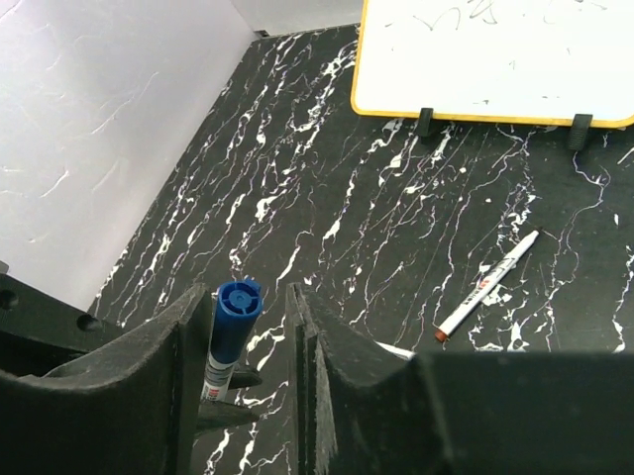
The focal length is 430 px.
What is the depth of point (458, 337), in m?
0.38
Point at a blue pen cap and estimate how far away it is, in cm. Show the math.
Location: (240, 294)
Edges: (214, 318), (253, 324)
Size in the image = √((253 − 214)² + (324 − 318)²) = 39 px
Actual size ≈ 1.1 cm
Depth = focal length × actual size ÷ size in the image = 430 × 1.1 ÷ 39 = 12.1 cm
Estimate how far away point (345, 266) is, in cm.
47.7
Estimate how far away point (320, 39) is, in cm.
72.0
